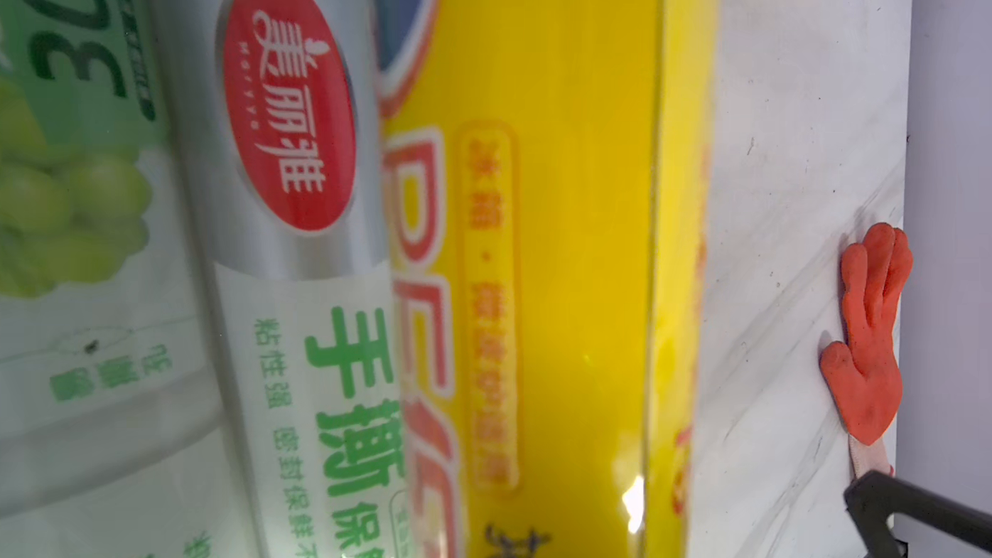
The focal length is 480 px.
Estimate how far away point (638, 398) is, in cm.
5.6
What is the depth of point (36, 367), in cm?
9.0
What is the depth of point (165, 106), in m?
0.104
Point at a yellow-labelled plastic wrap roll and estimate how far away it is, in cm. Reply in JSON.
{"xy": [548, 24], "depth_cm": 4.9}
